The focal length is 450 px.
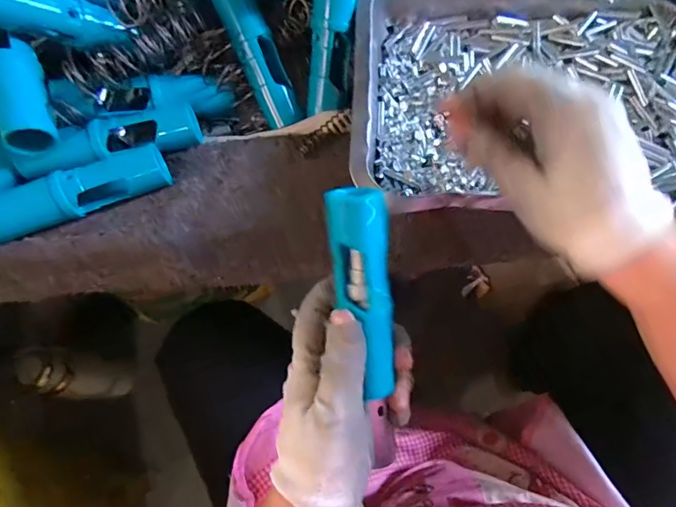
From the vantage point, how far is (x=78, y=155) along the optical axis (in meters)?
0.328

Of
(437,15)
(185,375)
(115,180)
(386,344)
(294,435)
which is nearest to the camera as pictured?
(294,435)

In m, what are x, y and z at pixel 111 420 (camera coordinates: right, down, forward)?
(-0.412, 0.309, 0.840)

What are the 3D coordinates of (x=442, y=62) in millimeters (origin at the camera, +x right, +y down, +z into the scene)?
(78, -139, 341)

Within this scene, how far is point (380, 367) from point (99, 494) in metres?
0.750

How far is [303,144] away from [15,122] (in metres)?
0.175

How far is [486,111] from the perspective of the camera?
230 millimetres

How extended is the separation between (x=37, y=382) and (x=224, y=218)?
0.554 metres

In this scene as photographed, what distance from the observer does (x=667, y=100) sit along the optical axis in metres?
0.308

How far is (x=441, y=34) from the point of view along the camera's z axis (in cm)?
34.8

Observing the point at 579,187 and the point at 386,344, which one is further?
the point at 386,344

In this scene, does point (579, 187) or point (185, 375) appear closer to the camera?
point (579, 187)

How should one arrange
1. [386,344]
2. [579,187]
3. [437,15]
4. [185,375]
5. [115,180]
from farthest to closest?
1. [185,375]
2. [437,15]
3. [115,180]
4. [386,344]
5. [579,187]

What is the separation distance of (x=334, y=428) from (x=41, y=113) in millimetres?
268

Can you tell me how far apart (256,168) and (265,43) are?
3.55 inches

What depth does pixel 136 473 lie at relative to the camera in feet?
2.748

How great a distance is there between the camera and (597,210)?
7.97 inches

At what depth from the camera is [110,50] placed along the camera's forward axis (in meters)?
0.341

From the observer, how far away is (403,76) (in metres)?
0.339

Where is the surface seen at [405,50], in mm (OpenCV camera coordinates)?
(52, -149, 346)

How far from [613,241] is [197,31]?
0.322 metres

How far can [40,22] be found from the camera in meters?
0.319

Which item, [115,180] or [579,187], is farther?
[115,180]
